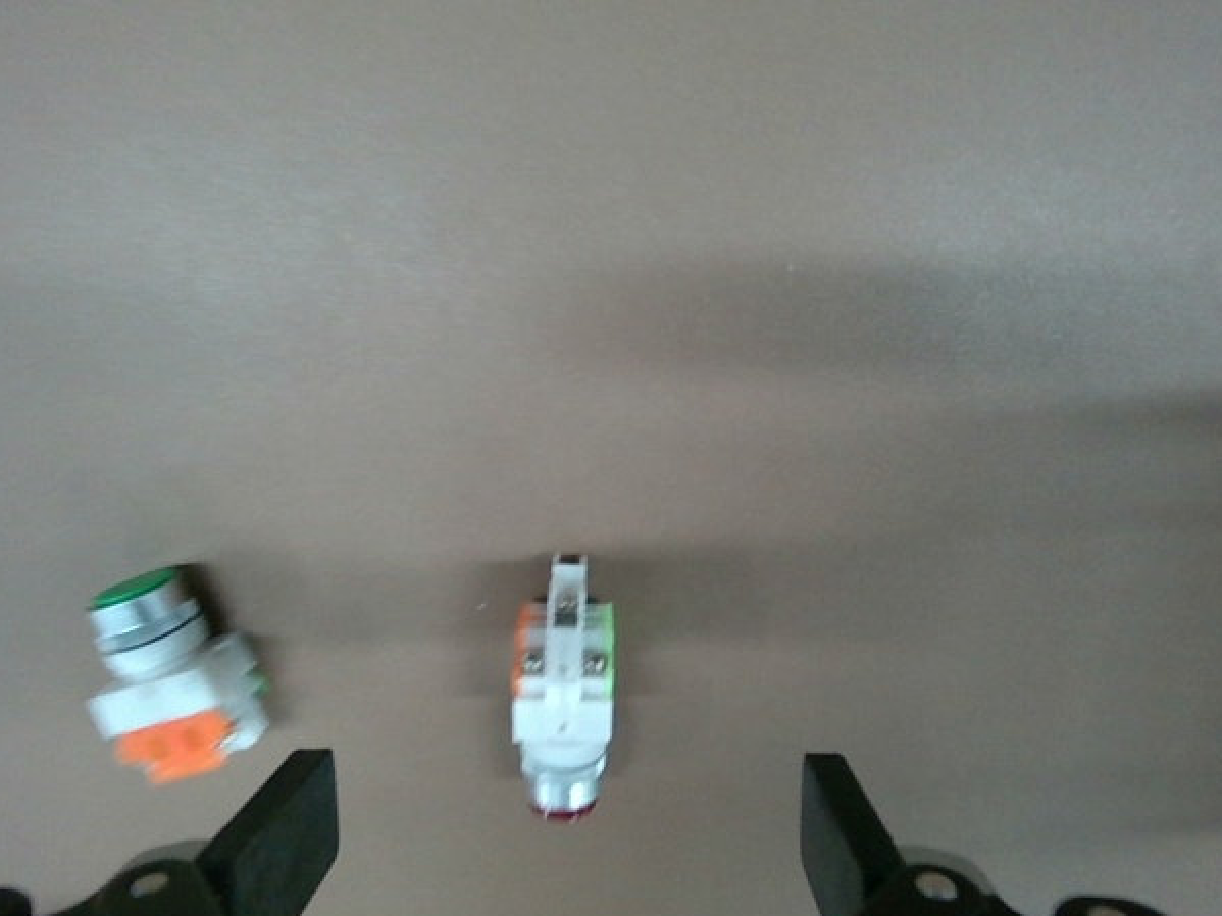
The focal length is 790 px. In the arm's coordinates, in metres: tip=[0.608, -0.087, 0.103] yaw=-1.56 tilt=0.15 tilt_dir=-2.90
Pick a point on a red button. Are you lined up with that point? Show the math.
Red button: at (566, 694)
Going straight down, the gripper lands at: (575, 653)
Gap right in the image: about -0.003 m
Gap up in the image: about -0.013 m
Image right, in the arm's axes = (cos(yaw), sin(yaw)) = (cos(-1.56), sin(-1.56)) = (0.011, -1.000)
Image up, in the arm's axes = (-sin(yaw), cos(yaw)) = (1.000, 0.011)
Move = gap right * image right + gap up * image up = -0.003 * (0.011, -1.000) + (-0.013) * (1.000, 0.011) = (-0.013, 0.003) m
Goal = tip + move = (0.608, -0.087) + (-0.013, 0.003) = (0.595, -0.084) m
Length of the move = sqrt((-0.013)^2 + 0.003^2) = 0.013 m
Lined up (within 0.02 m)? 0.013 < 0.02, so yes
